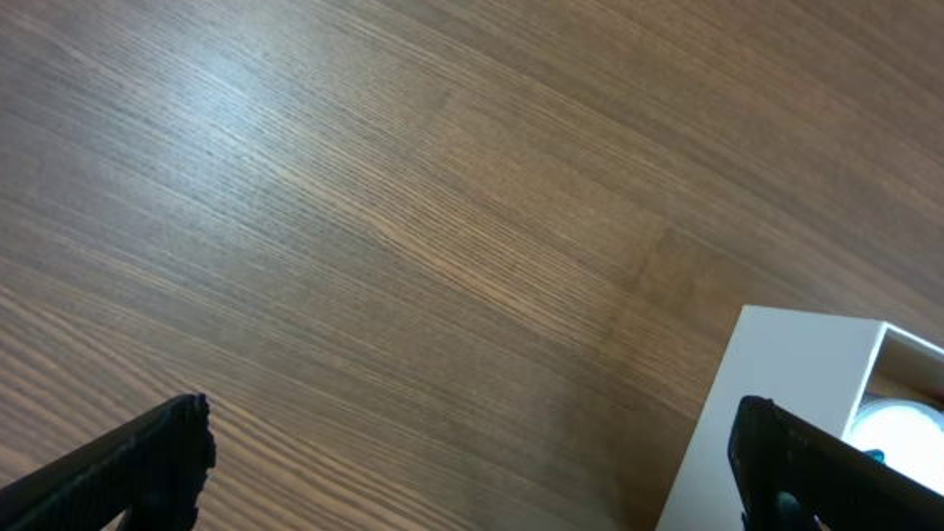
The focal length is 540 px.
gripper centering move for the jar lid at column 906, row 441: Right 219 mm, down 143 mm
remaining stroke from the jaw tips to the jar lid at column 906, row 441: 127 mm
